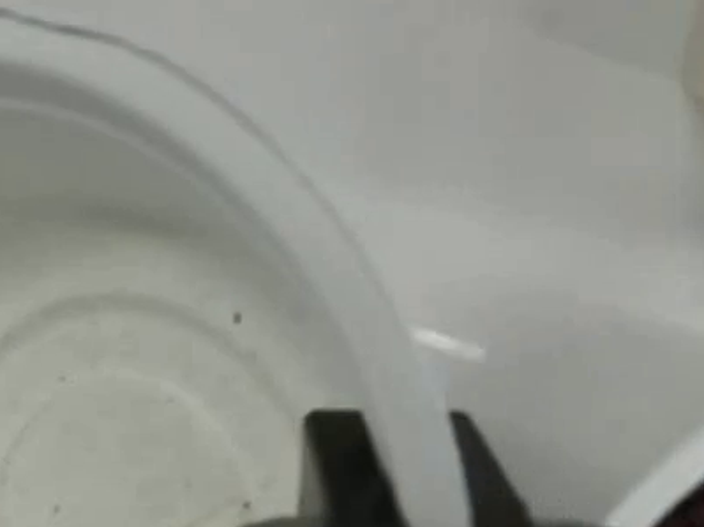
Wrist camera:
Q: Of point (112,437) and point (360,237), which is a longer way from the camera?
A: Looks like point (360,237).
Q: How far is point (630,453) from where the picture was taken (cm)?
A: 29.9 cm or so.
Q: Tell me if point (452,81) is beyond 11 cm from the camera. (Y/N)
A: Y
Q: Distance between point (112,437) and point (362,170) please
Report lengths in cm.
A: Approximately 10.2 cm.
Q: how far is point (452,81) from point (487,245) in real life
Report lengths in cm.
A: They're about 3.6 cm apart.
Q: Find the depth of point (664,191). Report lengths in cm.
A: Close to 28.0 cm.
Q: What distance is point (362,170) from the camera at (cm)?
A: Close to 27.6 cm.
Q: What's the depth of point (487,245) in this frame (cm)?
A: Approximately 28.2 cm.
